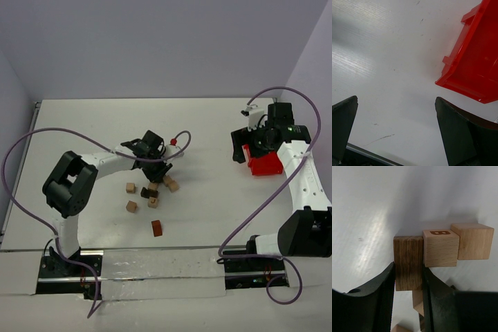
> Going 2.5 in along the direction the fingers point: short of the red bin located at (481, 62) still?
yes
> Which way is the red bin located at (481, 62) from the gripper, left or right?
right
